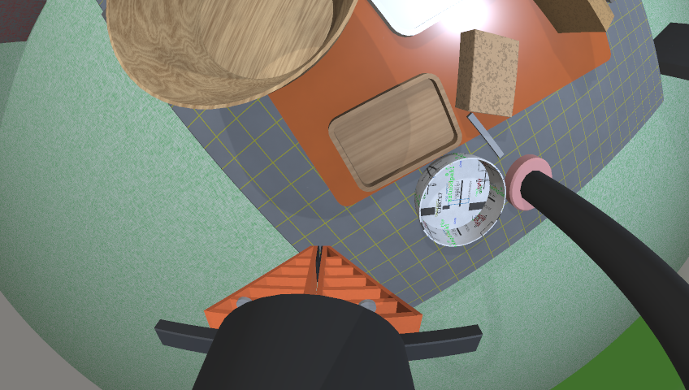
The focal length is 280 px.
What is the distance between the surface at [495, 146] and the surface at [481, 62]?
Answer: 13 cm
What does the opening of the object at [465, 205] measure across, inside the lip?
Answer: 13 cm
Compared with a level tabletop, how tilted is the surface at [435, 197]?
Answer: 0 degrees
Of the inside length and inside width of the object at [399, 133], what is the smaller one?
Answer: 9 cm
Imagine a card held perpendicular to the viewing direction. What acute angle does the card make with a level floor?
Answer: 24 degrees
